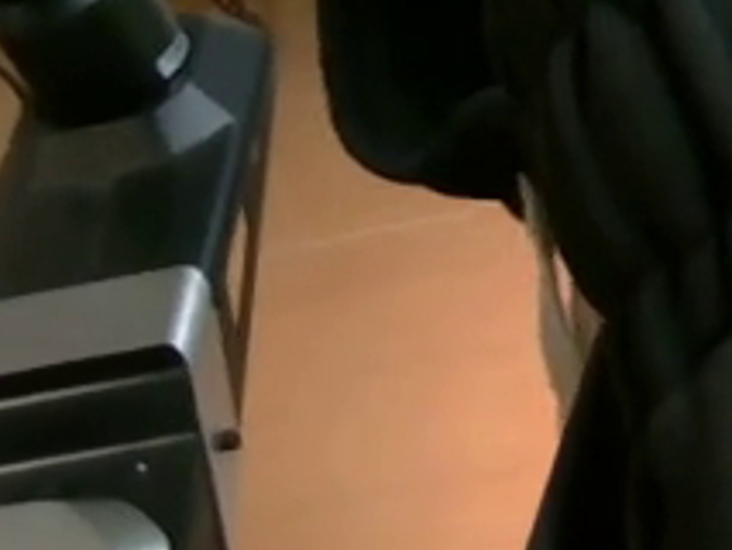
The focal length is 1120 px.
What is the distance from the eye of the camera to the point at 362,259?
1884mm

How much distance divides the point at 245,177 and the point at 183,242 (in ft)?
0.207

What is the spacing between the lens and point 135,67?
634 millimetres

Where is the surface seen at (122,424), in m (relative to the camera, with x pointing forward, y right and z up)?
(0.529, -0.106, -0.068)

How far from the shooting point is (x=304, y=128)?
219.7cm

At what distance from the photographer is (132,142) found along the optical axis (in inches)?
24.91

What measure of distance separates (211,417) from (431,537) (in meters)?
0.964

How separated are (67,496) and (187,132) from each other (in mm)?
210

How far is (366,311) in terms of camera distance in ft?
5.880

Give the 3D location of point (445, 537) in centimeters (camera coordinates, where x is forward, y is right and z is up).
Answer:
(143.3, 10.2, -34.1)

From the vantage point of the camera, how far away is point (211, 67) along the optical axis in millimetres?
663

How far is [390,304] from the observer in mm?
1786

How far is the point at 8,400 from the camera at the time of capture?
0.550 meters

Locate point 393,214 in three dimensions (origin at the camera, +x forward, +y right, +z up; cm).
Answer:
(193.1, 5.3, 10.0)

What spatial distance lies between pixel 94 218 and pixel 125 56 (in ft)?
0.292

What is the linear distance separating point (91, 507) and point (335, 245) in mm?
1442

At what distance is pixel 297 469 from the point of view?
63.36 inches
